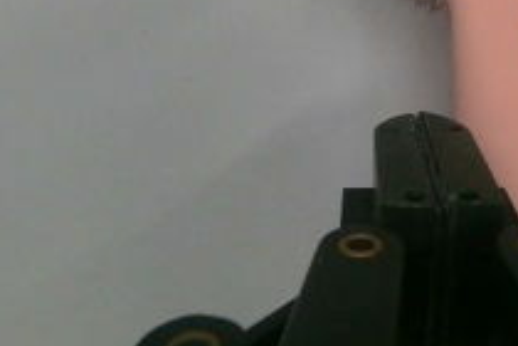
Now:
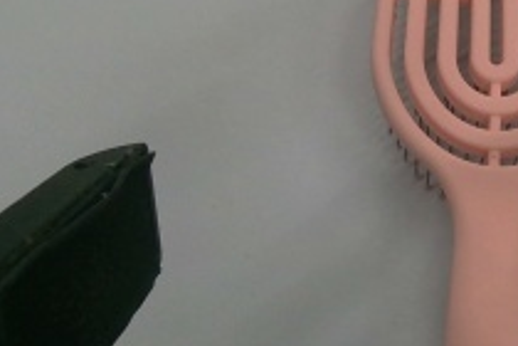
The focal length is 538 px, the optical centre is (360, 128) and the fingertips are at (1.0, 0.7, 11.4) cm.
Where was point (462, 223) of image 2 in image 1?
[462, 0]
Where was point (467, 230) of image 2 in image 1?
[469, 6]
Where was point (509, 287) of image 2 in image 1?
out of view
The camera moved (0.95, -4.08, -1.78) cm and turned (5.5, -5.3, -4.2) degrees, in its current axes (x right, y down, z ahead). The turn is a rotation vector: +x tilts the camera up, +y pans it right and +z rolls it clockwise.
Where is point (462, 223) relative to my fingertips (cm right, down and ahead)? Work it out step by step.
Same point in image 1: (462, 0)
Lens distortion: small
Without the rotation = (462, 0) rotated by (-5.5, 5.3, 4.2) degrees = (520, 61)
Shift in y = 61 - 223 = -162 px
Pixels from centre = 61 - 128 = -67 px
Depth = (focal length * move down - pixels from centre * move ahead) / shift = (538 * (-4.08) - (-67) * (-1.78)) / (-162) = (-2195.04 - 119.26) / (-162) = -2314.3 / (-162) = 14.3 cm
Right of the camera = (x - centre x) * depth / focal length = (462 - 360) * 14.3 / 538 = 2.7 cm
Down from the camera = (y - centre y) * depth / focal length = (223 - 128) * 14.3 / 538 = 2.5 cm
From the fingertips = (right, down, depth) - fingertips = (2.7, 2.5, 14.3) - (1.0, 0.7, 11.4) = (1.7, 1.8, 2.9) cm
Would closing now pinch that exact spot? no
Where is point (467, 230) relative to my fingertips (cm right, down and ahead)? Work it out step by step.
Same point in image 1: (469, 6)
Lens distortion: small
Without the rotation = (469, 6) rotated by (-5.5, 5.3, 4.2) degrees = (527, 67)
Shift in y = 67 - 230 = -163 px
Pixels from centre = 67 - 128 = -61 px
Depth = (focal length * move down - pixels from centre * move ahead) / shift = (538 * (-4.08) - (-61) * (-1.78)) / (-163) = (-2195.04 - 108.58) / (-163) = -2303.62 / (-163) = 14.1 cm
Right of the camera = (x - centre x) * depth / focal length = (467 - 360) * 14.1 / 538 = 2.8 cm
Down from the camera = (y - centre y) * depth / focal length = (230 - 128) * 14.1 / 538 = 2.7 cm
From the fingertips = (right, down, depth) - fingertips = (2.8, 2.7, 14.1) - (1.0, 0.7, 11.4) = (1.8, 2.0, 2.7) cm
Would closing now pinch that exact spot? no
